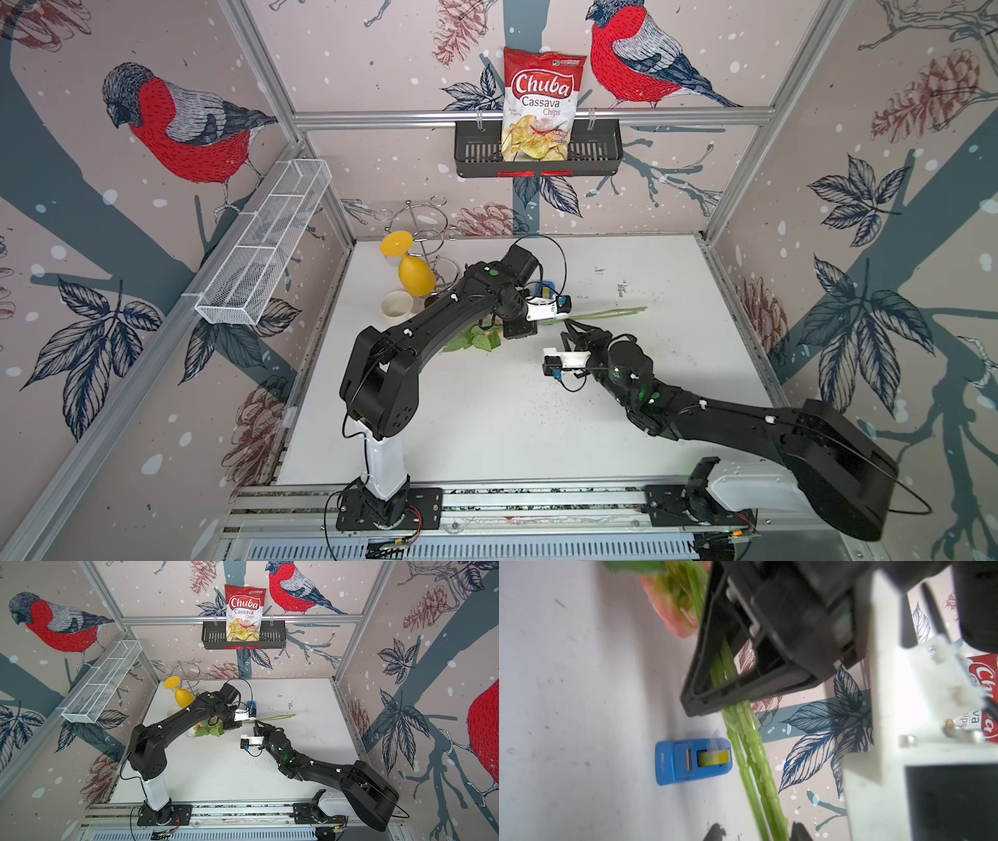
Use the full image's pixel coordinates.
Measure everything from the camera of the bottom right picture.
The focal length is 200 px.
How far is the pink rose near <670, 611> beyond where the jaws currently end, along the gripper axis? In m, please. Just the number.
0.090
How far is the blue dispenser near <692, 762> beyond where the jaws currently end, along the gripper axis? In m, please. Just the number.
0.156
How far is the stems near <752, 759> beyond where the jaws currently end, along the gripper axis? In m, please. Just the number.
0.030
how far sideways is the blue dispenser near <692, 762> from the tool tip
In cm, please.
9.0 to the left
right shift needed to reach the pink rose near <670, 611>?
no
